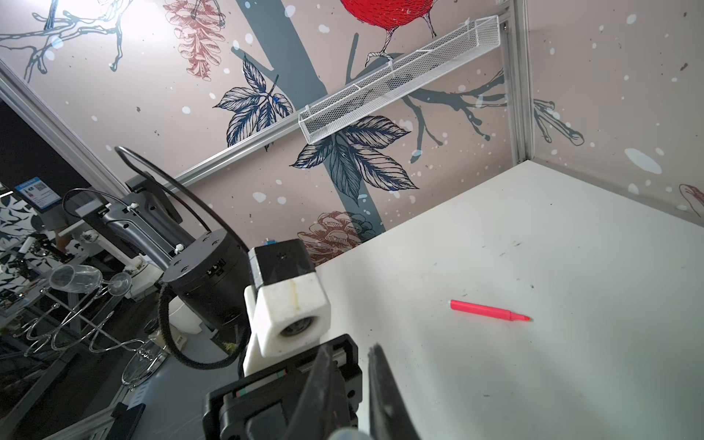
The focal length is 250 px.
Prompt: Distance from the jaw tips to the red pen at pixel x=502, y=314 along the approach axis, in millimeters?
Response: 231

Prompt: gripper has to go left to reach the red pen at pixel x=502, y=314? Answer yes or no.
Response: No

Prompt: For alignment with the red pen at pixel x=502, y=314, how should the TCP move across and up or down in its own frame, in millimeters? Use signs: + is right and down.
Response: (252, 230)

